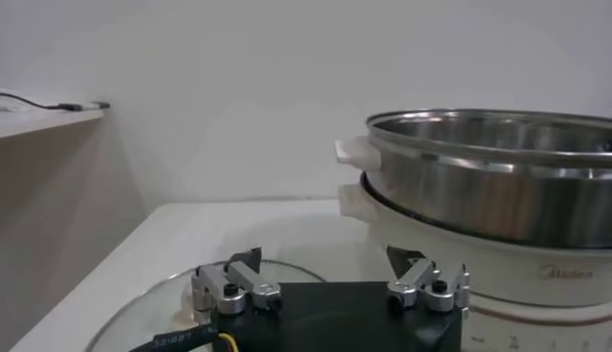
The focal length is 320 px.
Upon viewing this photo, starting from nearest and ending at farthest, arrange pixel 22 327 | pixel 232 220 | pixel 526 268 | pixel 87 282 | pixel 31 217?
pixel 526 268 → pixel 87 282 → pixel 232 220 → pixel 31 217 → pixel 22 327

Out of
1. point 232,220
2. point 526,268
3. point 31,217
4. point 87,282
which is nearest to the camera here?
point 526,268

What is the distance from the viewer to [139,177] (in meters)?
0.693

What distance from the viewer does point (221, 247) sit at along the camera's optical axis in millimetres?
524

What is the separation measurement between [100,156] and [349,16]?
0.596 metres

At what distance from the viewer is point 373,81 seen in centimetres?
64.3

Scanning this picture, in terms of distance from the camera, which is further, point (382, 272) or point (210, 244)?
point (210, 244)

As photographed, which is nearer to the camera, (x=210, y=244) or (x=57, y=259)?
(x=210, y=244)

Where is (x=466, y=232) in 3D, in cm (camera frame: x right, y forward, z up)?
(12.7, 25.2, -4.3)

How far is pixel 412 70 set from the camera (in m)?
0.638

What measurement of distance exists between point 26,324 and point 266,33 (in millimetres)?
946

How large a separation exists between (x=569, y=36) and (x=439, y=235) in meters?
0.641

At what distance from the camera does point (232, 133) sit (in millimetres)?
670

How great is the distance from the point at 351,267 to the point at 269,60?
1.389 feet

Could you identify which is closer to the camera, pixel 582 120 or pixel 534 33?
pixel 582 120

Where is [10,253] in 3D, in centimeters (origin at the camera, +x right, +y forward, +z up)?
(-70.9, 74.1, -17.8)

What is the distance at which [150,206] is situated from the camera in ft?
2.345

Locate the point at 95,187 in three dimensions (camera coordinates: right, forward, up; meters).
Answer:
(-0.479, 0.697, -0.018)

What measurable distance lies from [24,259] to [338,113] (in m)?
0.821

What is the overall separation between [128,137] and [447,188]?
0.651 metres

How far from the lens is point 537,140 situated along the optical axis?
1.386 ft

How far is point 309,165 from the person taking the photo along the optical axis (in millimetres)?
698

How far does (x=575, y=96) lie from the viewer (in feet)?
2.182
